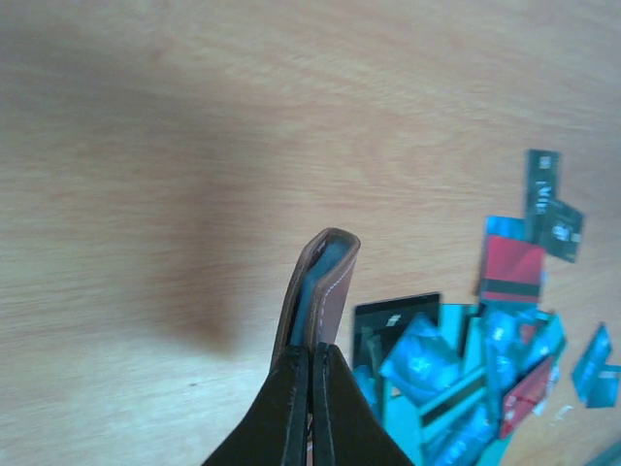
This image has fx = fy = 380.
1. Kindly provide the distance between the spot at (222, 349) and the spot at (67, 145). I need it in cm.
12.3
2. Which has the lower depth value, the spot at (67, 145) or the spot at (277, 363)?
spot at (277, 363)
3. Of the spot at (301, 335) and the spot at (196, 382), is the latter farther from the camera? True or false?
true
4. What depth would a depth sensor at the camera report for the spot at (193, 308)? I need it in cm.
19.5
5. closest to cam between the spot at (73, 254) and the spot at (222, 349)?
spot at (73, 254)
